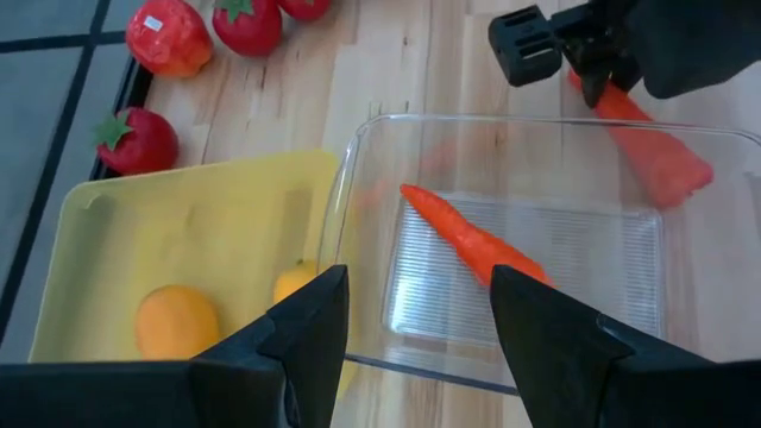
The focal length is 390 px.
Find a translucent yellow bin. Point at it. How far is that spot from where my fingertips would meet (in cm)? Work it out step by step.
Where the fingertips would meet: pixel (420, 285), depth ≈ 11.0 cm
Translucent yellow bin: pixel (209, 226), depth ≈ 37.5 cm
Ahead = object depth - fingertip depth = 37.5 - 11.0 = 26.5 cm
Right of the fingertips ≈ -18.0 cm
Down from the fingertips ≈ -1.1 cm
Total distance = √(ahead² + right² + down²) = √(26.5² + (-18.0)² + (-1.1)²) = 32.1 cm
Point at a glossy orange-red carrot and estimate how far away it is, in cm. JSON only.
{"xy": [484, 251], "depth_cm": 28.2}
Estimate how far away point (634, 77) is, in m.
0.297
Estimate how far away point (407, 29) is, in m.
0.395
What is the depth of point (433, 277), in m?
0.319
